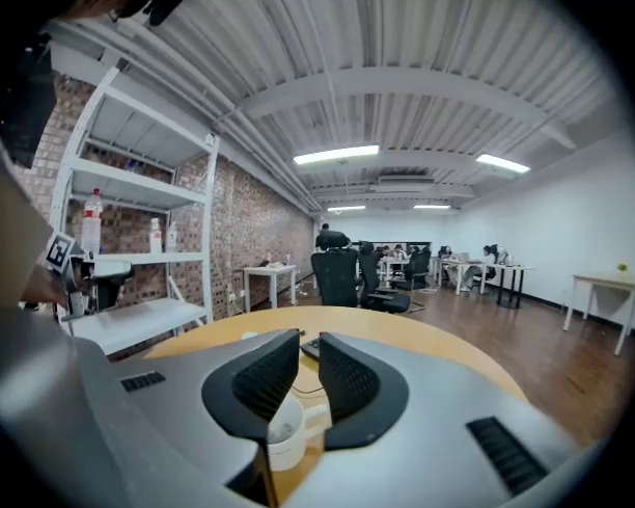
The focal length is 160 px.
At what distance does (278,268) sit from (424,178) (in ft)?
11.703

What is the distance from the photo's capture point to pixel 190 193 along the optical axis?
834 mm

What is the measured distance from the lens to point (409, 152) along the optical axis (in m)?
2.253

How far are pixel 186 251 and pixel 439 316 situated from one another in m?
3.306

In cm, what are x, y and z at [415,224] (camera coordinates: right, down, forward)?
(276.9, -82.5, 399.6)

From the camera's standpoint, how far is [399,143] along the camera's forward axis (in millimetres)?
2169

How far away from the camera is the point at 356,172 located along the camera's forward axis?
328.9 cm

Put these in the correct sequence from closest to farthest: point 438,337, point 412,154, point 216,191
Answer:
point 438,337
point 216,191
point 412,154

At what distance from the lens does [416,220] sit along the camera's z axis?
13.091 feet

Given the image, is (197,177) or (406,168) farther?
(406,168)

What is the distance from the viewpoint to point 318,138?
222.0cm

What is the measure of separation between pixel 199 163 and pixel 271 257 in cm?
197.3

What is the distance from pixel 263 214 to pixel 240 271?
1120 millimetres

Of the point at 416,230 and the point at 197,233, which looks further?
the point at 416,230

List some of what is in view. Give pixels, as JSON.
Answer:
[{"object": "cup", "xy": [283, 439]}]

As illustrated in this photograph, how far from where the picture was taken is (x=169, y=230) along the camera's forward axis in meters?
0.840

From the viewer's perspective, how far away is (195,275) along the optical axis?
4.711ft

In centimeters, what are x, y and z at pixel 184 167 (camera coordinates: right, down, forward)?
(-135.2, -88.5, 118.6)
